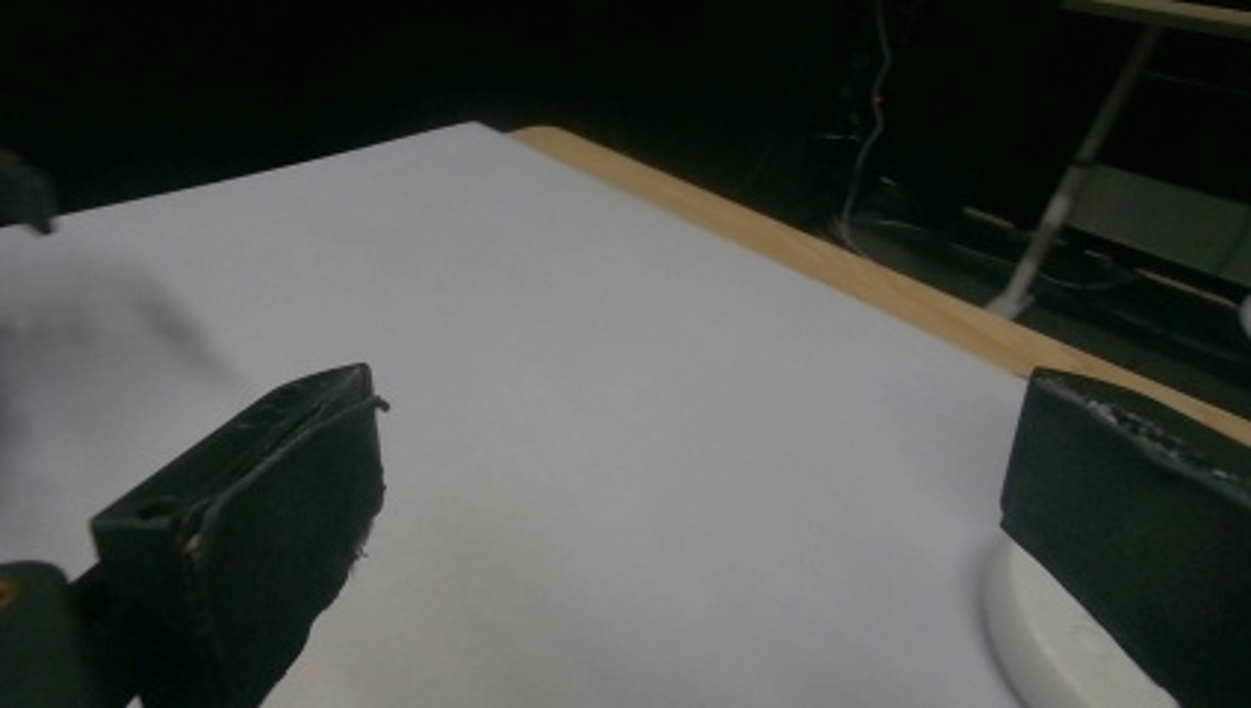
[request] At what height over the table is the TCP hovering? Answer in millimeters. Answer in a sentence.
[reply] The drop is 156 mm.
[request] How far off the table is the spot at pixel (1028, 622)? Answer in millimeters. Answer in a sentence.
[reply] Its height is 28 mm.
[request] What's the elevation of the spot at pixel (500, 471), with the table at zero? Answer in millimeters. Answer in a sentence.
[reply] It's 0 mm up.
